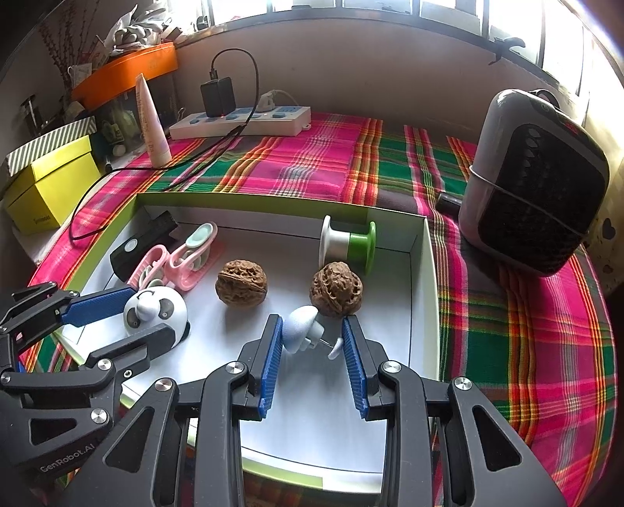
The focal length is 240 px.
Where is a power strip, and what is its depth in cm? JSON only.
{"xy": [287, 120], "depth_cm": 28.4}
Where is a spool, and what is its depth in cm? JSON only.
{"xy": [339, 245], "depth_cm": 13.4}
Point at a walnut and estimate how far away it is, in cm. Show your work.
Position in the image: (241, 280)
Edges: (237, 307), (246, 260)
Apparent size = √((246 − 237)² + (307 − 260)²) = 48 px
Physical size ≈ 2.7 cm
Distance = focal length × physical size ÷ apparent size = 240 × 2.7 ÷ 48 = 13.5 cm
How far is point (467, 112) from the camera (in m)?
0.31
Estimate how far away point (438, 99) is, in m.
0.32
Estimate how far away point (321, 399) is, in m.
0.11
